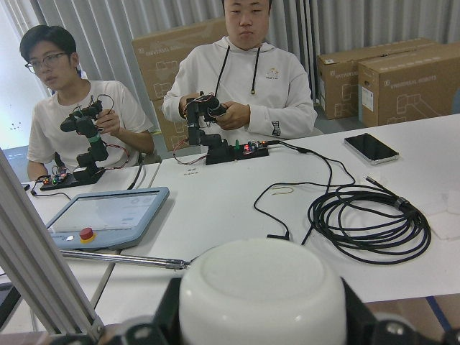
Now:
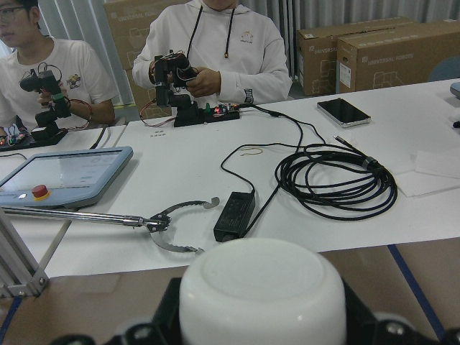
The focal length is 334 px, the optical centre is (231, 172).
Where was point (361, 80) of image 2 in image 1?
[384, 103]
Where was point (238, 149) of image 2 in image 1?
[269, 187]
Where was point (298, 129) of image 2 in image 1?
[327, 167]
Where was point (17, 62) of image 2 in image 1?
[57, 103]
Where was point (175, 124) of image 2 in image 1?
[207, 162]
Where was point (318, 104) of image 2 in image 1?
[345, 140]
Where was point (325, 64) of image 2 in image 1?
[346, 88]
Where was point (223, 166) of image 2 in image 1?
[256, 206]
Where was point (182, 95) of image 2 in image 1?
[213, 134]
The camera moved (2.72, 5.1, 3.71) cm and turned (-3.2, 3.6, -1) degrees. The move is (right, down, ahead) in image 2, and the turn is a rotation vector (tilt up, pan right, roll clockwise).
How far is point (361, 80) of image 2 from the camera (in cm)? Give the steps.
Same point in image 1: (384, 103)
Lens distortion: small
Corrected for the turn = (384, 103) rotated by (3.2, -3.6, 1) degrees = (362, 88)
Disparity in y = 88 - 80 = 8 px, too small to triangulate
Depth ≈ 240.3 cm
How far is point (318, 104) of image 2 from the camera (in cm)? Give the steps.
Same point in image 1: (345, 140)
Lens distortion: small
Corrected for the turn = (345, 140) rotated by (3.2, -3.6, 1) degrees = (323, 124)
Disparity in y = 124 - 104 = 20 px
Pixels from centre = 124 - 172 = -48 px
Depth = (focal length * move down - pixels from centre * move ahead) / disparity = (334 * 5.1 - (-48) * 3.71) / 20 = (1703.4 - (-178.08)) / 20 = 1881.48 / 20 = 94.1 cm
